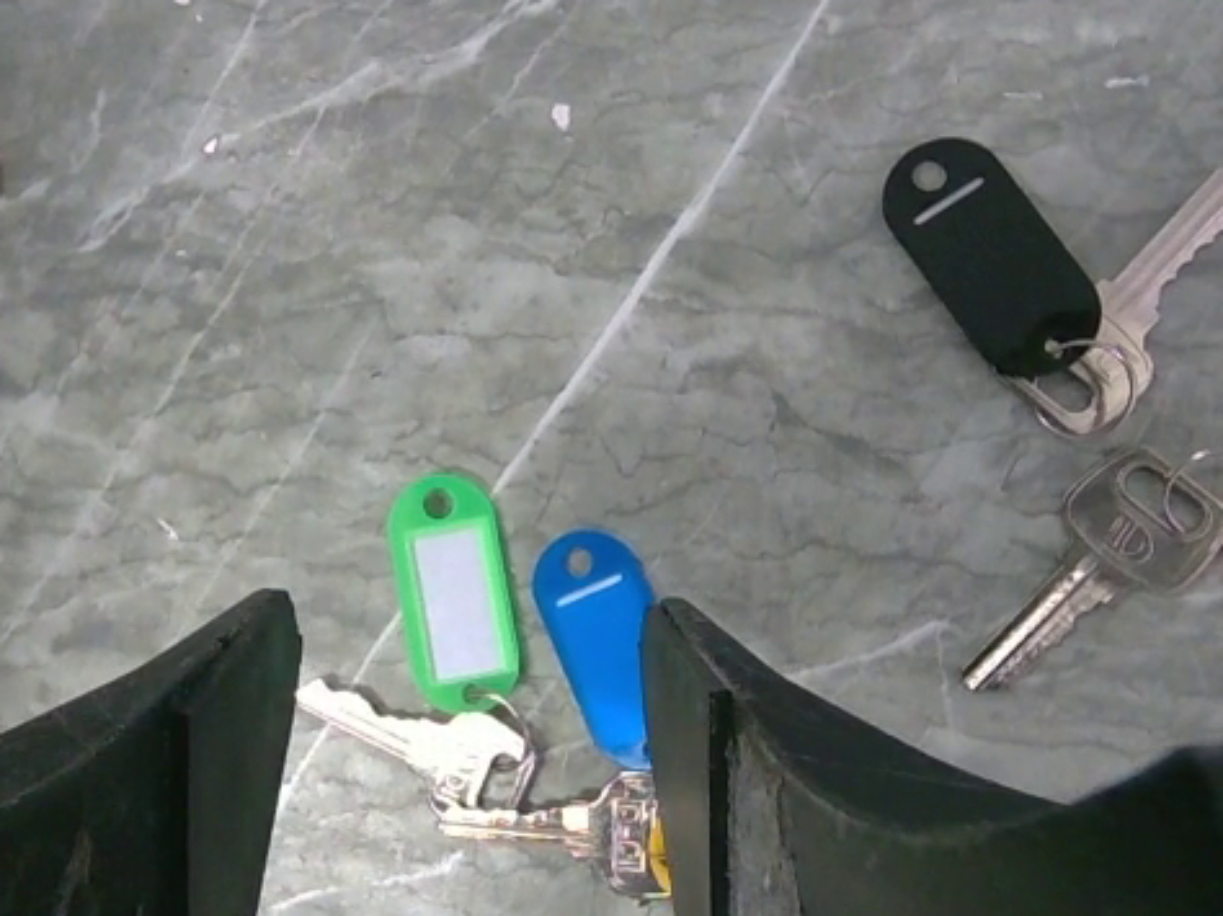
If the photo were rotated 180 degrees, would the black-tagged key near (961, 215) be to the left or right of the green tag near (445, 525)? left
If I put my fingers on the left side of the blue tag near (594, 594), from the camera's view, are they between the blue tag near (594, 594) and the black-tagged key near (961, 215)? no
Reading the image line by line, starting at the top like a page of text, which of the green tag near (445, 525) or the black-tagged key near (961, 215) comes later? the green tag
